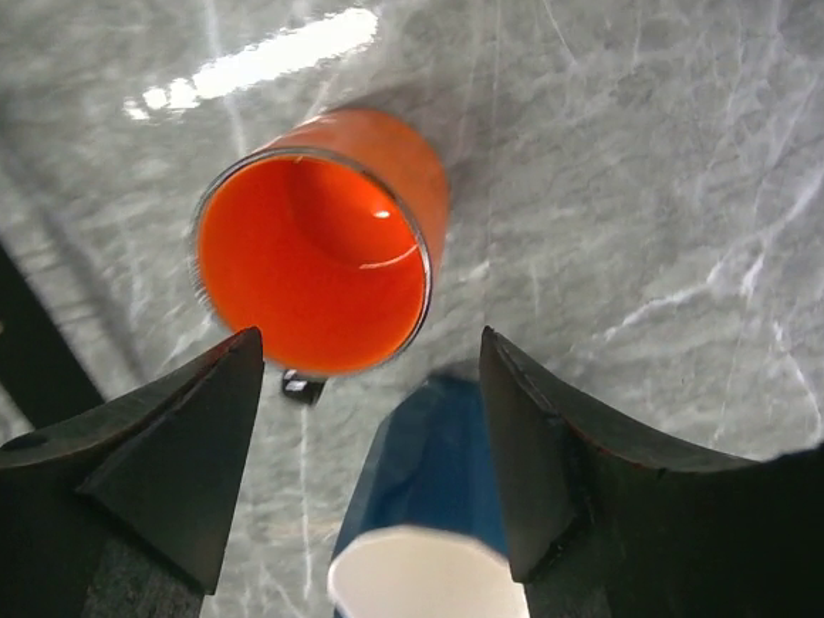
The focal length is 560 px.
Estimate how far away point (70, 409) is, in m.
0.313
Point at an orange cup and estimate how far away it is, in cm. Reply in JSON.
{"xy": [321, 229], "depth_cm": 27.2}
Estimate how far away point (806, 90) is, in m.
0.214
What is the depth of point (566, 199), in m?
0.251
